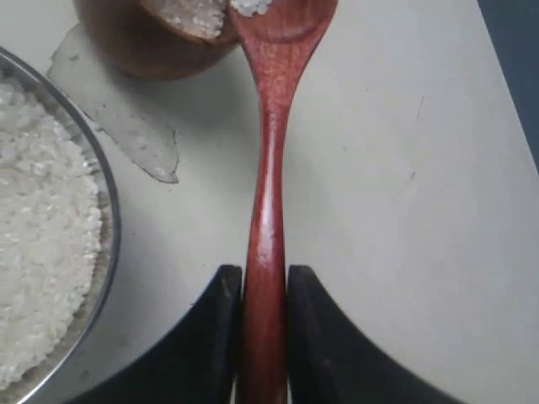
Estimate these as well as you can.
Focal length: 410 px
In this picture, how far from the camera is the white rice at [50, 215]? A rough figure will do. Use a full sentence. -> The camera sees the white rice at [50, 215] at a depth of 0.16 metres.
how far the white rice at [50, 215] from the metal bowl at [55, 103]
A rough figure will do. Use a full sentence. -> The distance separating the white rice at [50, 215] and the metal bowl at [55, 103] is roughly 0.04 metres.
